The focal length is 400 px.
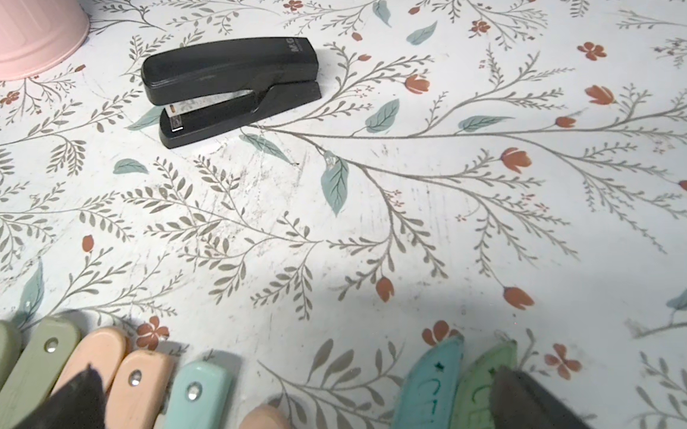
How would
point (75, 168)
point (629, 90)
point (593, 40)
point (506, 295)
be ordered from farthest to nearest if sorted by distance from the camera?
point (593, 40)
point (629, 90)
point (75, 168)
point (506, 295)

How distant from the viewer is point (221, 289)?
19.2cm

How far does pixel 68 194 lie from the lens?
21.9 centimetres

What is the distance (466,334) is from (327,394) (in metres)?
0.063

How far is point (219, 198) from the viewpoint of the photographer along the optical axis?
0.716 feet

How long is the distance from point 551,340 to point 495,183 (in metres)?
0.075

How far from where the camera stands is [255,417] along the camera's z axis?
0.513 feet

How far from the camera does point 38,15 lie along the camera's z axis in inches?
10.02

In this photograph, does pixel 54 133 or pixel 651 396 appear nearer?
pixel 651 396

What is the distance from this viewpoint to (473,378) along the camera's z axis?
0.557 feet

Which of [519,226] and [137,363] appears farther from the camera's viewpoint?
[519,226]

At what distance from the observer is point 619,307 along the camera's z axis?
18.9 centimetres

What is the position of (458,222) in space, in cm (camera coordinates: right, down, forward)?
(5.6, 0.2, 21.0)

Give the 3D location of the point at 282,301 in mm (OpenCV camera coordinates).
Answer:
(-30, 37, 189)

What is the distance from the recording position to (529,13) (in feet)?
0.985

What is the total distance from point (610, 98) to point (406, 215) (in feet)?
0.495

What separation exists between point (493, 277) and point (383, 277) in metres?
0.050

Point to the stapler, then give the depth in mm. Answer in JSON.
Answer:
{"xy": [231, 88], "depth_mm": 222}
